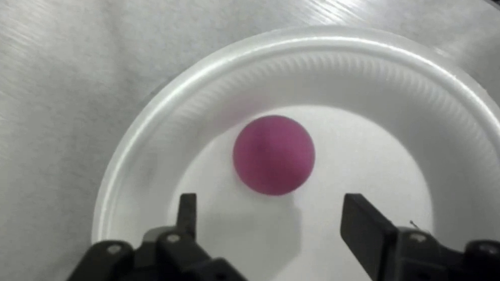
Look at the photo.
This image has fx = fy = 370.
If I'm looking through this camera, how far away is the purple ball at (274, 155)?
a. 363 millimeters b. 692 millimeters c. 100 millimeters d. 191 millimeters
d. 191 millimeters
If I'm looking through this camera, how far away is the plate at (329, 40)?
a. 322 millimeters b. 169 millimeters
b. 169 millimeters
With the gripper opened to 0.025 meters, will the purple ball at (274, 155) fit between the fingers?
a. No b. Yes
a. No
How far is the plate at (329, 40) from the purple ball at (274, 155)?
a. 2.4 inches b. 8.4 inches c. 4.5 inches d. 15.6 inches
a. 2.4 inches
